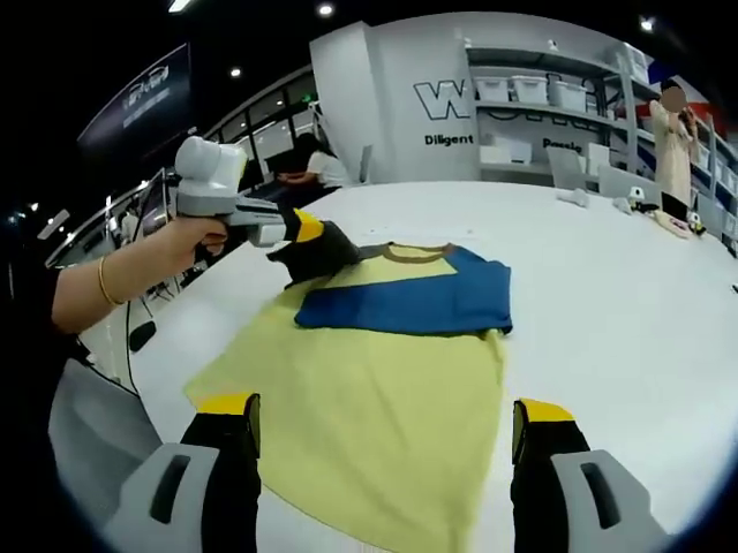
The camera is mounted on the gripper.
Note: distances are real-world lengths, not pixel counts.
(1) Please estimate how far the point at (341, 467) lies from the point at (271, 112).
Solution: Roughly 4.50 m.
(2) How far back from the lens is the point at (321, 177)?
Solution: Roughly 2.00 m.
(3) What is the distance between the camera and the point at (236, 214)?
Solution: Roughly 0.20 m.
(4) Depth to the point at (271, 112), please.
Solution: Roughly 2.93 m.
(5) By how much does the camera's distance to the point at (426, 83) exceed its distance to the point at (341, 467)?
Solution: Roughly 1.71 m.
